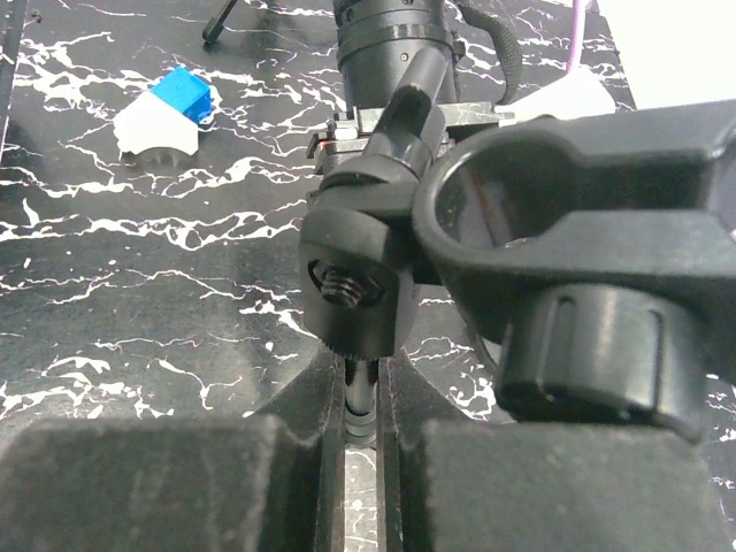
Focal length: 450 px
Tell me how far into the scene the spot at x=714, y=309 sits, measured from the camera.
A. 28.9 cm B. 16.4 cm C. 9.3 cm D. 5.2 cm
D
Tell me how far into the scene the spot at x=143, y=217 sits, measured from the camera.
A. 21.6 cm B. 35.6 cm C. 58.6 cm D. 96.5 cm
B
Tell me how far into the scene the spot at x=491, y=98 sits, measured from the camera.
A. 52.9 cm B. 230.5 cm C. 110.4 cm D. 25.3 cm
A
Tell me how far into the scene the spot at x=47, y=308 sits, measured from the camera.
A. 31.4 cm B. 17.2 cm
A
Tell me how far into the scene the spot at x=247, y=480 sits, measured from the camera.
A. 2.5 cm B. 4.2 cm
B
